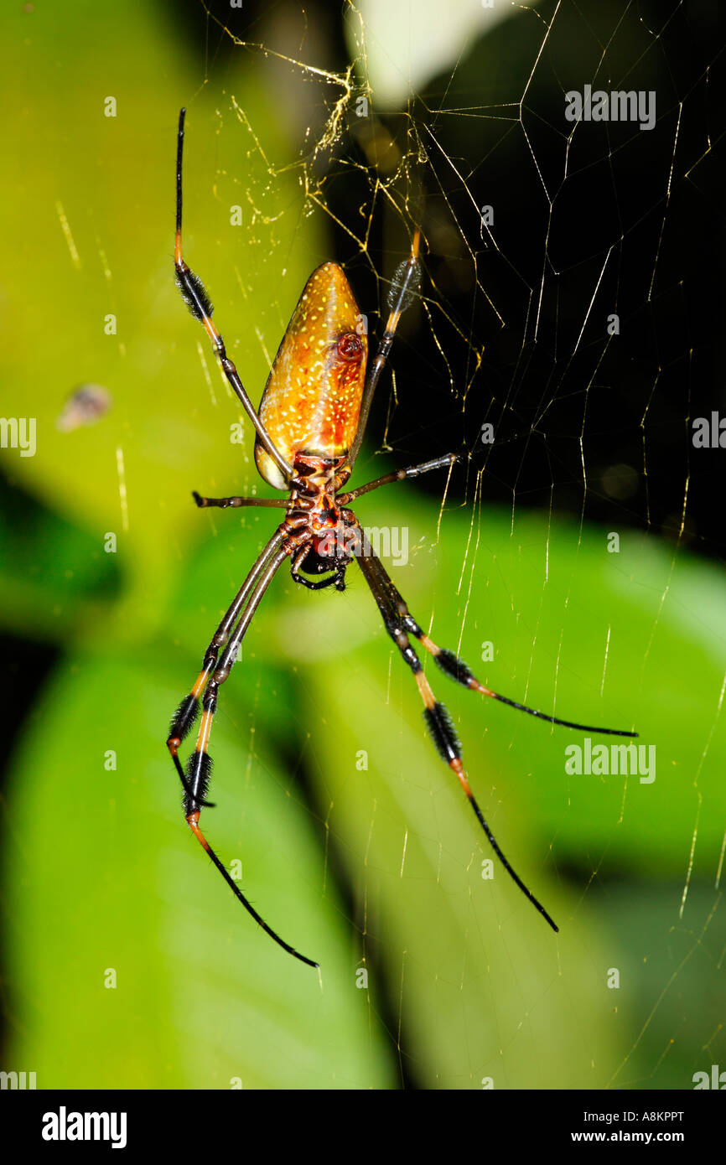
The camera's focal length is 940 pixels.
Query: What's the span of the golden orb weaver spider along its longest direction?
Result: 95 millimetres
